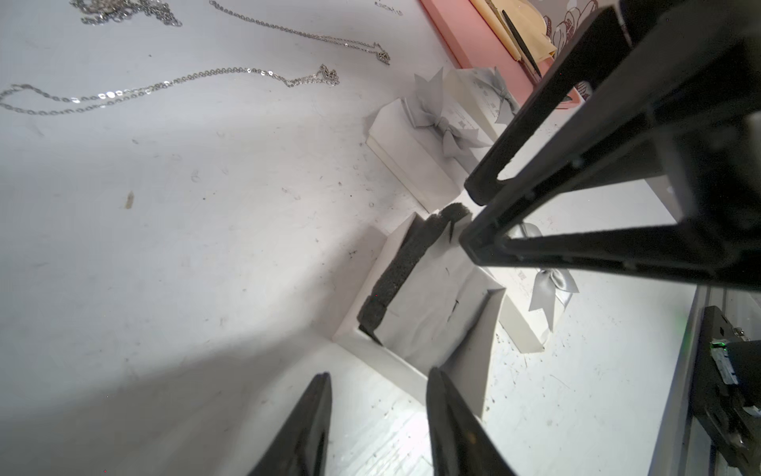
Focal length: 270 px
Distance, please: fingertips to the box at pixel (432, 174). 5.1 in.
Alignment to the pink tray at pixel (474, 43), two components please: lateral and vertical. Right 5.2 in, then up 5.5 in.
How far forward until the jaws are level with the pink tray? 14.9 in.
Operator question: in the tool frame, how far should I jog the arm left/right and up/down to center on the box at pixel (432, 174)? Right 1.4 in, then up 1.5 in.
